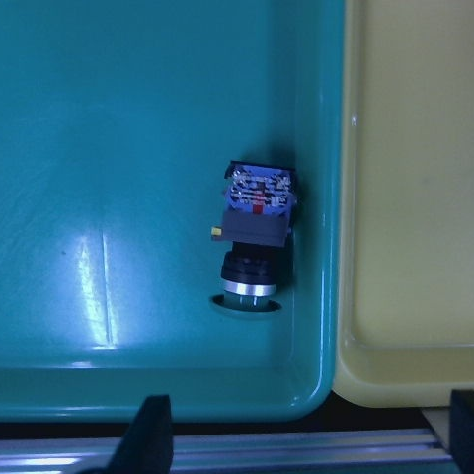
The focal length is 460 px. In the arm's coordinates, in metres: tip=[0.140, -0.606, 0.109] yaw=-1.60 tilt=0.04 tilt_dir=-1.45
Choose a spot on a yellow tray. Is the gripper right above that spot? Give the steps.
Yellow tray: pixel (463, 256)
Where the gripper would land: (287, 319)
Error right in the picture ~ 0.103 m
Error up in the picture ~ 0.033 m
Picture right, in the arm's axes = (cos(yaw), sin(yaw)) = (cos(-1.60), sin(-1.60)) = (-0.029, -1.000)
Picture up, in the arm's axes = (-sin(yaw), cos(yaw)) = (1.000, -0.029)
Move = error right * picture right + error up * picture up = 0.103 * (-0.029, -1.000) + 0.033 * (1.000, -0.029) = (0.030, -0.104) m
New position = tip + move = (0.140, -0.606) + (0.030, -0.104) = (0.170, -0.710) m
Length of the move = sqrt(0.030**2 + (-0.104)**2) = 0.108 m
Lined up (within 0.02 m)? 0.108 >= 0.02, so no
